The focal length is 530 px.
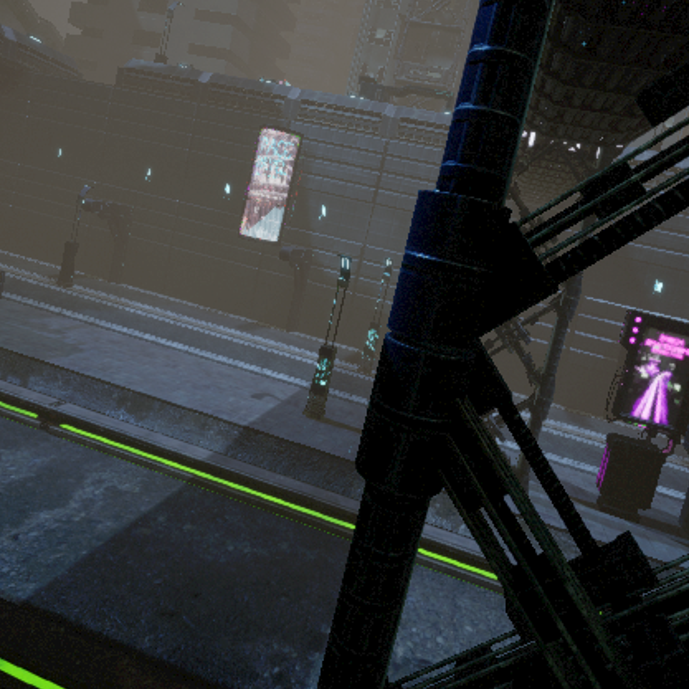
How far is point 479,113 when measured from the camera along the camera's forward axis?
82.5 inches

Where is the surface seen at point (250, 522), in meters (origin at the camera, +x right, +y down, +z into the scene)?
(-2.29, 4.32, 13.84)

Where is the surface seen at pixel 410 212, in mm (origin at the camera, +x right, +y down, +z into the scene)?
(3732, -7473, 28766)

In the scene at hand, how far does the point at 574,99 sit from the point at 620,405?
9327mm

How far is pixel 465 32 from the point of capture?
122 feet

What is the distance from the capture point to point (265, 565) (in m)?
12.4

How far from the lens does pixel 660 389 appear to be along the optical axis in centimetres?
1526

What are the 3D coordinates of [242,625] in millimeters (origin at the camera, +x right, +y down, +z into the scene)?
(-1862, 5130, 10619)

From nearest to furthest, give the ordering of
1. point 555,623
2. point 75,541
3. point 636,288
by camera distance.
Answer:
1. point 555,623
2. point 75,541
3. point 636,288

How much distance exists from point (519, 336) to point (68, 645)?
1221 centimetres

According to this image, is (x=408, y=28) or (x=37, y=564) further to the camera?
(x=408, y=28)

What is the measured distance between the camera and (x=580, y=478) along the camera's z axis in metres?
18.4

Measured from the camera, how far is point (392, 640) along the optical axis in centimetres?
282

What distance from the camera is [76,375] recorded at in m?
18.1

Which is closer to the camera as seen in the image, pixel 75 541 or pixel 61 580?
pixel 61 580

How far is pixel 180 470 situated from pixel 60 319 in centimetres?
1218

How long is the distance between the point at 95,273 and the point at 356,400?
73.4 feet

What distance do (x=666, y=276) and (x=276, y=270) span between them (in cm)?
2109

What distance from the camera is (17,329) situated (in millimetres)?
20919

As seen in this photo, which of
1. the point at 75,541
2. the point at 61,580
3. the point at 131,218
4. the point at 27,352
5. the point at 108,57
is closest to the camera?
the point at 61,580

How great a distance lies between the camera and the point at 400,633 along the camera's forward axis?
11238mm

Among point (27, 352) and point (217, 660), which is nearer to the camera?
point (217, 660)

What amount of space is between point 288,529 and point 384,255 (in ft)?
60.9
